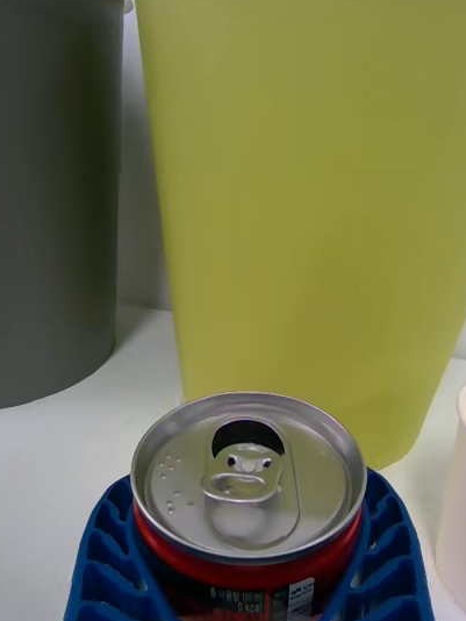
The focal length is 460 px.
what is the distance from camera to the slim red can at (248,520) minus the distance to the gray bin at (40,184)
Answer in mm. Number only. -146
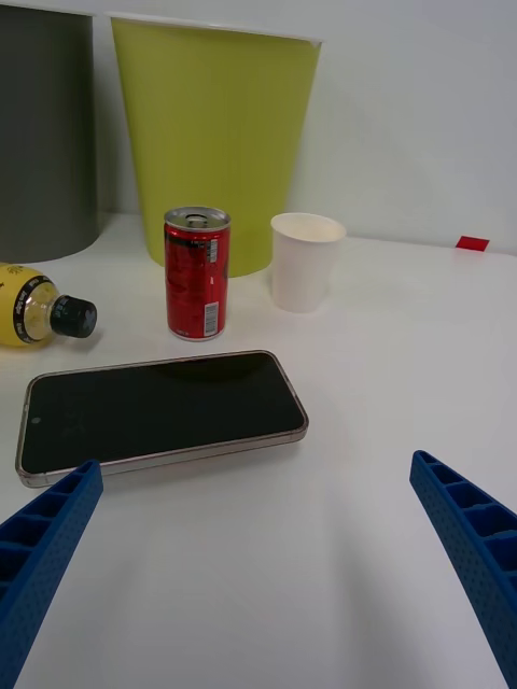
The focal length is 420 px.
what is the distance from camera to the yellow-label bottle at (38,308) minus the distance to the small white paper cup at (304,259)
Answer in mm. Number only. -69
